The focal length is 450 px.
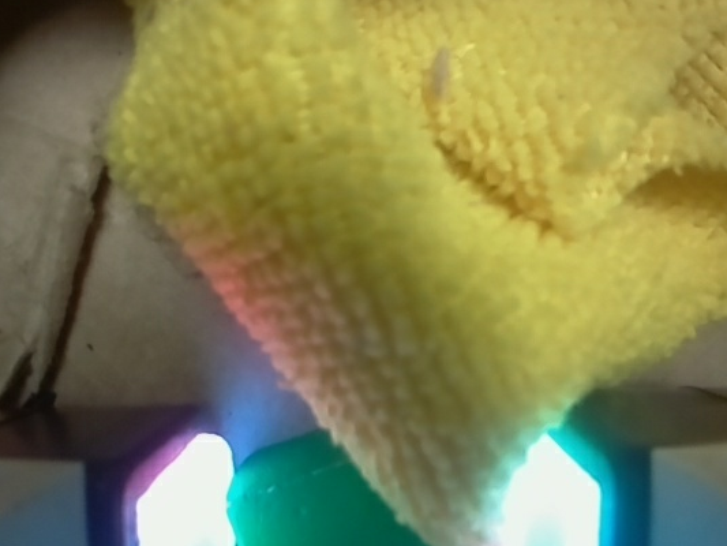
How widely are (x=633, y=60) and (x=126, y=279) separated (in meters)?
0.092

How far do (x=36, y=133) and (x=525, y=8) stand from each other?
8.5cm

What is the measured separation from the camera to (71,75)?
7.3cm

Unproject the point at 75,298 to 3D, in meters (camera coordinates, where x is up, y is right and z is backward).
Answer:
(-0.004, -0.051, -0.076)

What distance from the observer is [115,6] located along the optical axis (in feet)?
0.234

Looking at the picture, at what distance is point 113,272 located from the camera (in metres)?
0.076

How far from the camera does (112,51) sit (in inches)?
2.85

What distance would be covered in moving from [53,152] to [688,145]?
0.107 meters

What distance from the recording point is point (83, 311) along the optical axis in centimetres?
7.6

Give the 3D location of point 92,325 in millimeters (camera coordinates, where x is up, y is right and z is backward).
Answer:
(-9, -48, -77)

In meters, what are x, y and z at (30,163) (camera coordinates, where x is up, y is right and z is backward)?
(0.019, -0.058, -0.074)

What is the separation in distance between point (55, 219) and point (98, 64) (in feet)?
0.091

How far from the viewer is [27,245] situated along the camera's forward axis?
7.5 cm

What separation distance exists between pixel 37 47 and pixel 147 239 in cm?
3.9

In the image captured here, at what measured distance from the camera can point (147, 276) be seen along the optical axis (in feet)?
0.253

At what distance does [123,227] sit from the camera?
7.6cm

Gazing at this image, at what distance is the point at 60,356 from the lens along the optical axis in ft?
0.249
